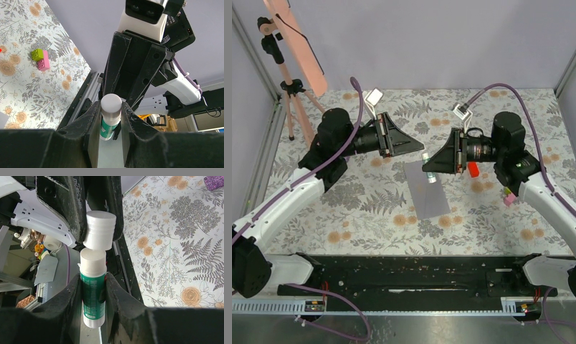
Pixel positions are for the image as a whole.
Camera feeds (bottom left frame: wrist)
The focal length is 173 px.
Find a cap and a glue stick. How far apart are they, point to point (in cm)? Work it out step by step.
Cap: at (100, 230), depth ≈ 10.5 cm
Glue stick: at (93, 292), depth ≈ 12.6 cm
Gap in the image plane ≈ 4.3 cm
Depth gap = 12.6 - 10.5 = 2.1 cm
Distance = sqrt(gap in the image plane^2 + depth gap^2) = sqrt(4.3^2 + 2.1^2) = 4.8 cm
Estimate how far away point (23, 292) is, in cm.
271.5
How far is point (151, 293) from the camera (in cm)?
44.5
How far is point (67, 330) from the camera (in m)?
0.075
